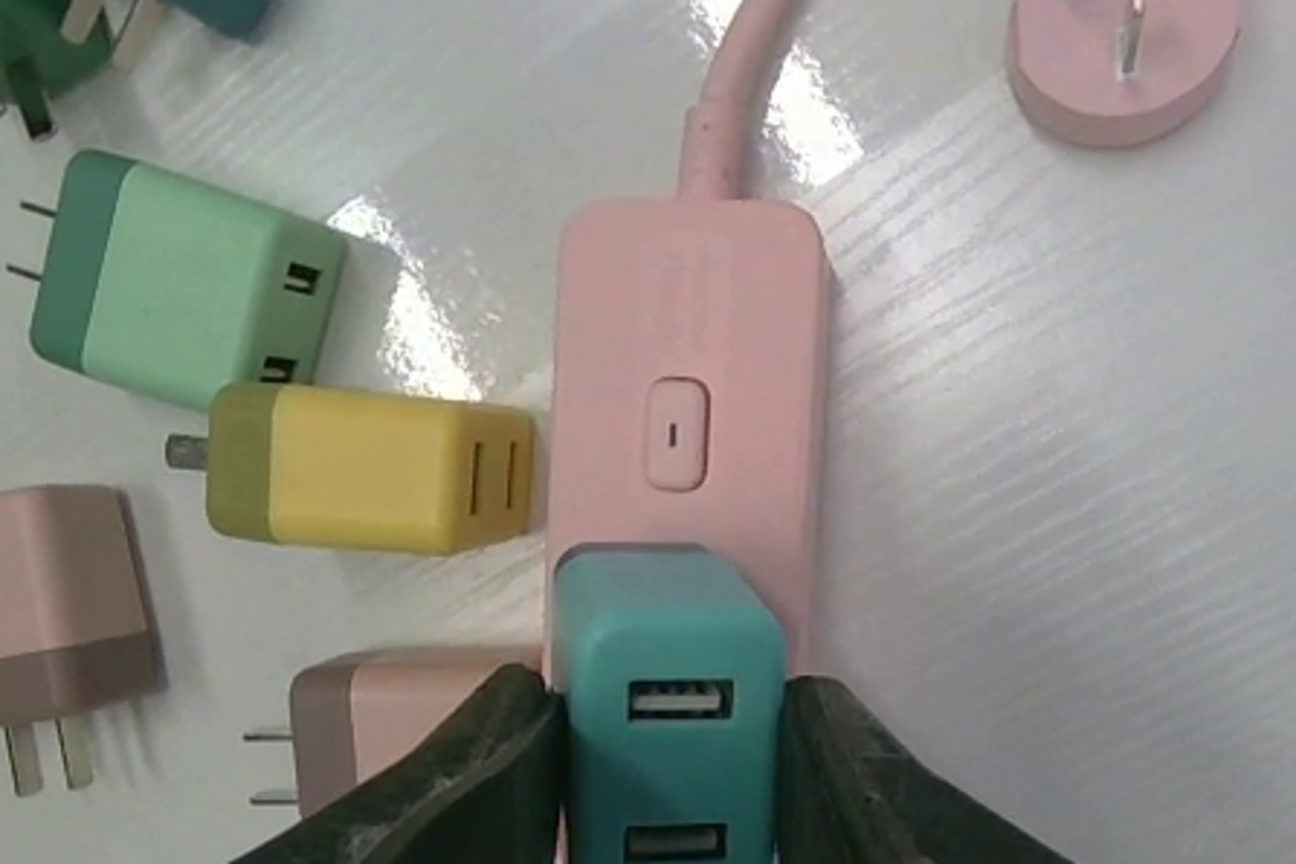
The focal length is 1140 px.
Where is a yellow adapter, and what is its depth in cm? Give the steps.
Pixel: (360, 468)
Edge pixels: (366, 548), (377, 392)
Size in pixels = sqrt((377 - 366)^2 + (548 - 392)^2) = 156 px
True size: about 2.6 cm
Depth = focal length * true size / size in pixels = 1140 * 2.6 / 156 = 19.0 cm
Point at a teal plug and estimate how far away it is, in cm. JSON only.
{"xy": [671, 734], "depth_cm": 13.1}
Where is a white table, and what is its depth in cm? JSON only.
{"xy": [1216, 445], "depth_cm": 19.4}
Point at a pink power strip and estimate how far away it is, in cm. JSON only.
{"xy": [682, 445], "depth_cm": 18.5}
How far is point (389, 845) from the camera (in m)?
0.09
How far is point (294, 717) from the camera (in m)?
0.21
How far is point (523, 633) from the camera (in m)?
0.22
